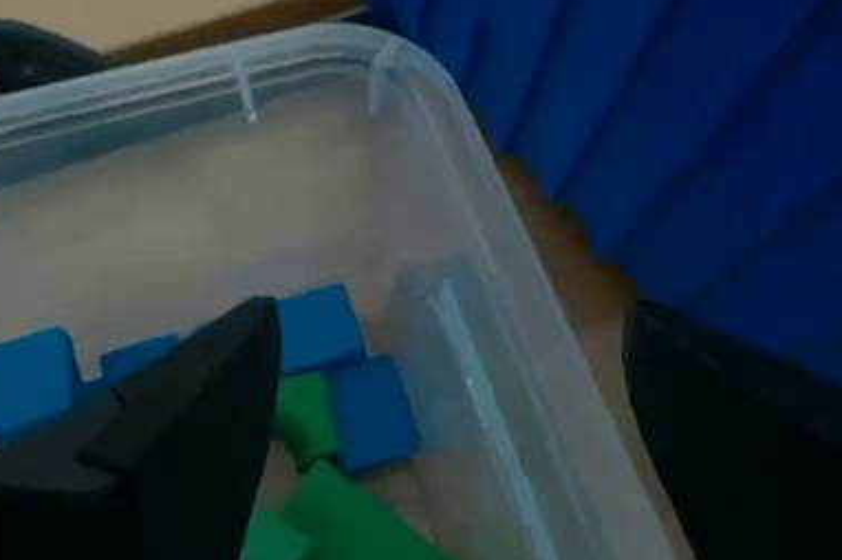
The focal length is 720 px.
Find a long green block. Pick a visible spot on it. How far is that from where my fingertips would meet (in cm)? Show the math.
Where the fingertips would meet: pixel (461, 334), depth ~ 11.0 cm
Long green block: pixel (305, 431), depth ~ 24.8 cm
Forward = object depth - fingertip depth = 24.8 - 11.0 = 13.8 cm
Right of the fingertips ~ -4.1 cm
Down from the fingertips ~ 5.8 cm
Total distance = sqrt(forward**2 + right**2 + down**2) = sqrt(13.8**2 + (-4.1)**2 + 5.8**2) = 15.5 cm
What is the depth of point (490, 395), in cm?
16.8
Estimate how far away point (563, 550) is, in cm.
14.5
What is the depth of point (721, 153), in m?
0.201
